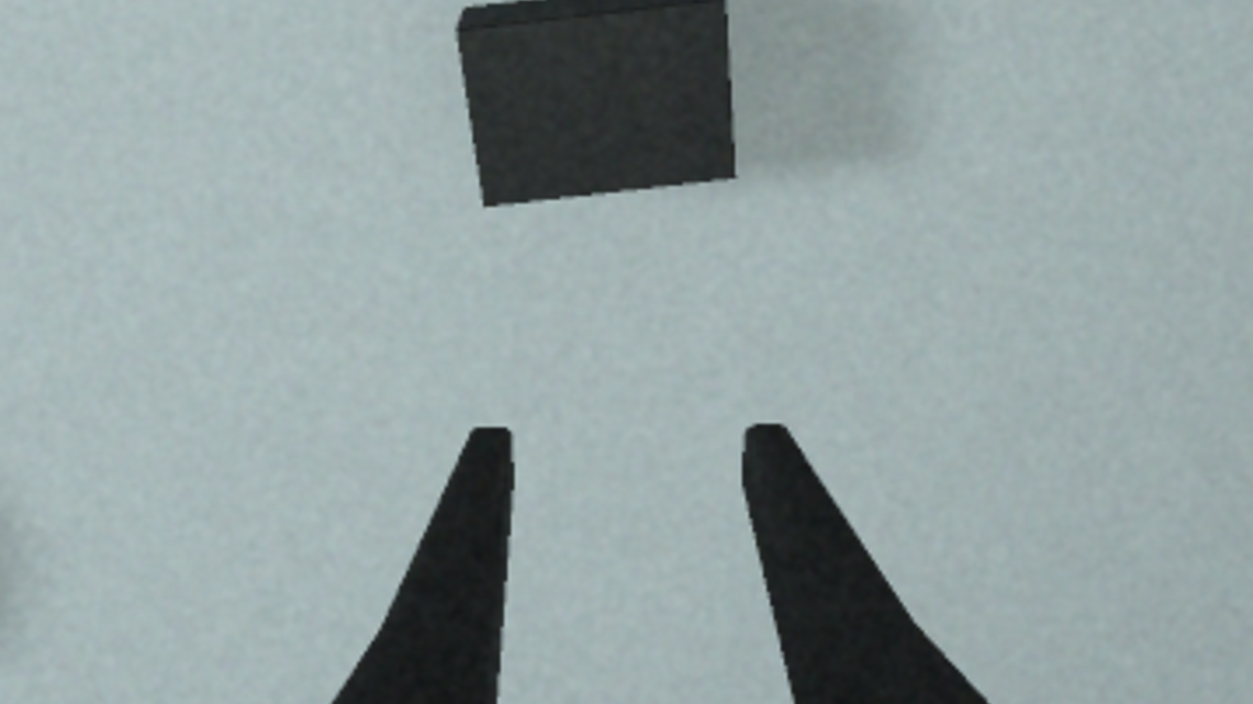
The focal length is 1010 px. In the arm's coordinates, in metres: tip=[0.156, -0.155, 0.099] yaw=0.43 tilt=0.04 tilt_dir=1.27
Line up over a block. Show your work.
Block: pixel (600, 92)
Where the gripper would land: (584, 129)
Error right in the picture: about 0.005 m
Error up in the picture: about 0.010 m
Picture right, in the arm's axes = (cos(yaw), sin(yaw)) = (cos(0.43), sin(0.43)) = (0.909, 0.417)
Picture up, in the arm's axes = (-sin(yaw), cos(yaw)) = (-0.417, 0.909)
Move = error right * picture right + error up * picture up = 0.005 * (0.909, 0.417) + 0.010 * (-0.417, 0.909) = (0.000, 0.011) m
New position = tip + move = (0.156, -0.155) + (0.000, 0.011) = (0.156, -0.144) m
Distance to move = sqrt(0.000^2 + 0.011^2) = 0.011 m
Lined up already (within 0.02 m)? 0.011 < 0.02, so yes
